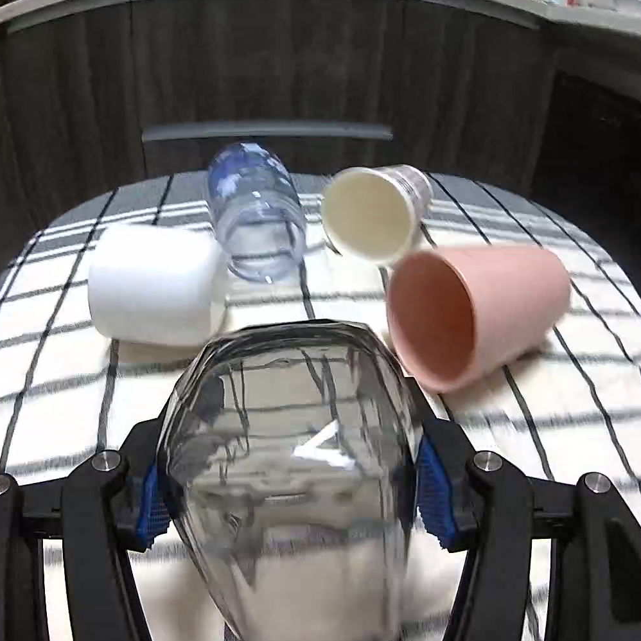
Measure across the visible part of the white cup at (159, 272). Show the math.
Physical span ≈ 6.3 cm
Edge pixels: (150, 345), (165, 227)
Span in pixels = √((165 − 150)² + (345 − 227)²) = 119 px
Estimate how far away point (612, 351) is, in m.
0.216
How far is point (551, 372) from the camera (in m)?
0.206
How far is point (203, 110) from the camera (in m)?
0.815
